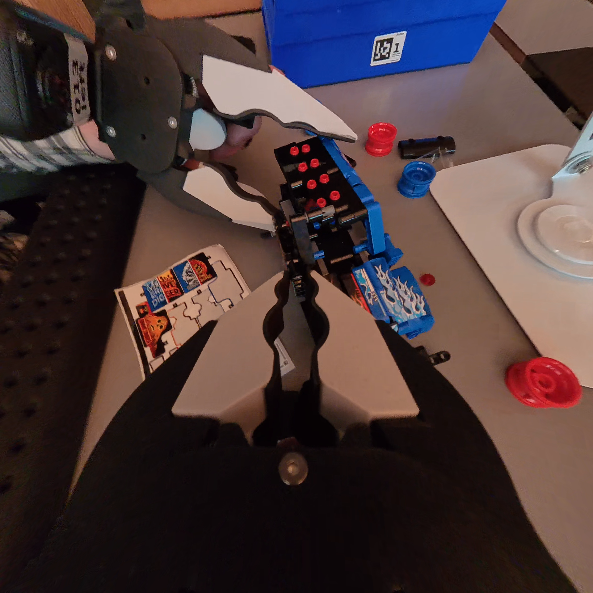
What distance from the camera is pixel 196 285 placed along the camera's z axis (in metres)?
0.231

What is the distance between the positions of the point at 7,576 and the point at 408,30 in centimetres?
59.6

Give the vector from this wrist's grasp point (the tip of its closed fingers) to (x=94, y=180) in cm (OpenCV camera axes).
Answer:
(-22.0, -11.2, 11.8)

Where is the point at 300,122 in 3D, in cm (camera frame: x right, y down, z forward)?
(0.3, -11.0, 15.7)

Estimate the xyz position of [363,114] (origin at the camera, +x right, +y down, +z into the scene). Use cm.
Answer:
(8.7, -23.5, 32.1)

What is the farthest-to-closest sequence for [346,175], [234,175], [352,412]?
[234,175], [346,175], [352,412]

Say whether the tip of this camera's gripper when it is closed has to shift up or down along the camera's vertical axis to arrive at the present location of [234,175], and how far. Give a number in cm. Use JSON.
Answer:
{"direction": "up", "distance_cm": 11.9}

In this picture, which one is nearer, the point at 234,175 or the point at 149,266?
the point at 149,266

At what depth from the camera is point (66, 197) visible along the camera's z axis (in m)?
0.264

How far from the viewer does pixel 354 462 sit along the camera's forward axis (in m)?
0.050

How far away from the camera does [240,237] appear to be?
0.826ft

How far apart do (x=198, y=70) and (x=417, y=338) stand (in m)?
0.231

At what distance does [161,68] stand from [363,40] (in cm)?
30.2

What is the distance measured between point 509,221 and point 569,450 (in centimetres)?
18.4

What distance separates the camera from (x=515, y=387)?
0.170 meters

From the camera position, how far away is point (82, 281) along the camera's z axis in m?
0.219

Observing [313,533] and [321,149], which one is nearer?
[313,533]

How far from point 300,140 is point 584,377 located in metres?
0.345

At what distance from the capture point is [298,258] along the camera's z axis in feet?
0.482

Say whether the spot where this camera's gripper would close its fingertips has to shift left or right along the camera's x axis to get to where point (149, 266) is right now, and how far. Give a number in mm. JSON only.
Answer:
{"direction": "left", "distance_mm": 146}

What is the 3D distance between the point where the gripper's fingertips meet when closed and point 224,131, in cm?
12.8

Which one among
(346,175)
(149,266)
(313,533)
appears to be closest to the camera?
(313,533)

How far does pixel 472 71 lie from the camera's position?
34.4 cm

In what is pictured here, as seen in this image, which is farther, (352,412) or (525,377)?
(525,377)

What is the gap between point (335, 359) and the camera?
0.257 feet

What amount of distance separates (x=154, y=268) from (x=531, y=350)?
32.7 centimetres

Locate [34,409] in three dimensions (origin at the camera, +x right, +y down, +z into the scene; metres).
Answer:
(-0.183, 0.079, 0.174)
